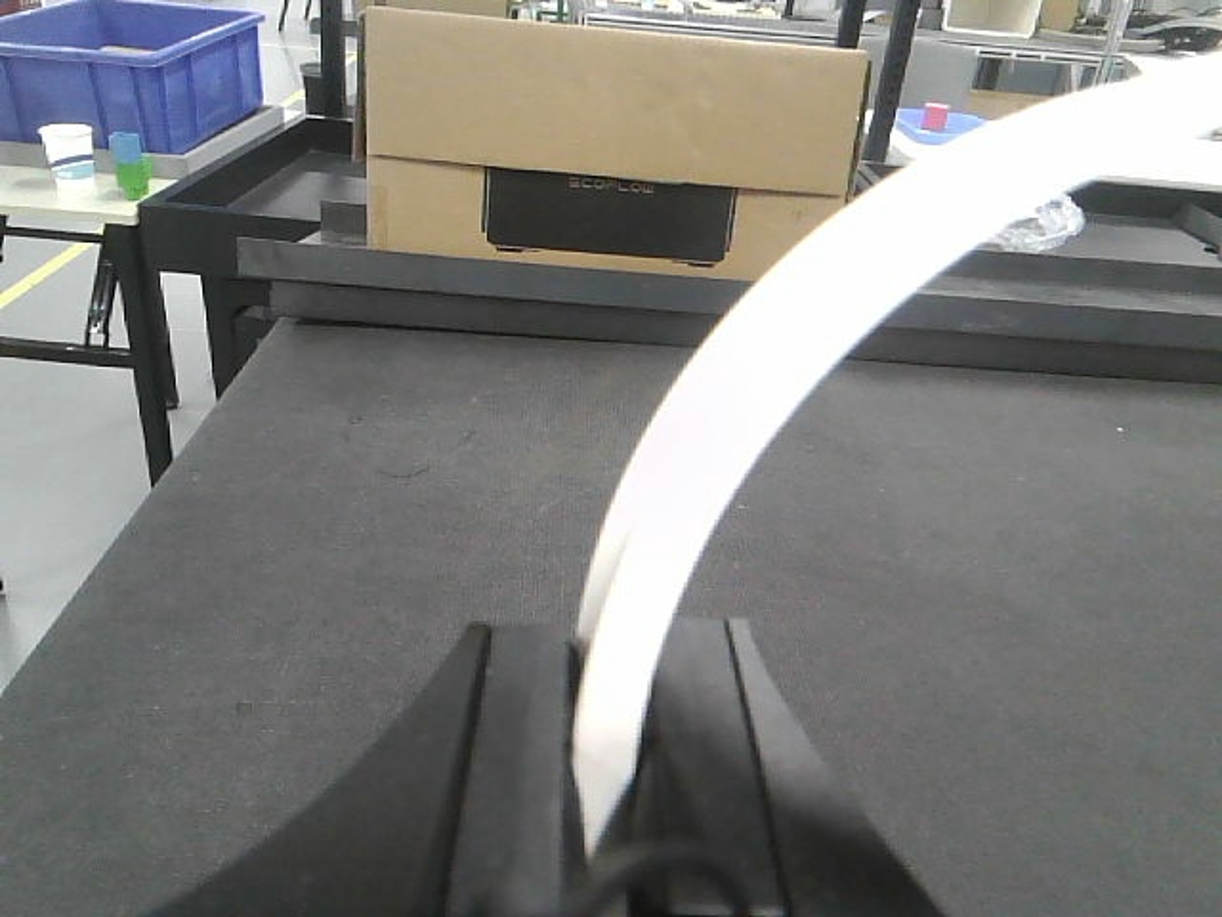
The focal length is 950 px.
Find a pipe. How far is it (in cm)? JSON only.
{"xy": [802, 316], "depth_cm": 9.1}
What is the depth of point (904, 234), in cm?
9.1
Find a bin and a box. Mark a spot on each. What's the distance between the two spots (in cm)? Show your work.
Bin: at (125, 67), depth ≈ 129.7 cm
Box: at (611, 125), depth ≈ 86.4 cm
Offset in the image plane ≈ 67.9 cm
Depth offset = 129.7 − 86.4 = 43.3 cm
Distance = √(offset in the image plane² + depth offset²) = √(67.9² + 43.3²) = 80.5 cm
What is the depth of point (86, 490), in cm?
185.8
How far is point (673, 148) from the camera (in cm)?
87.4
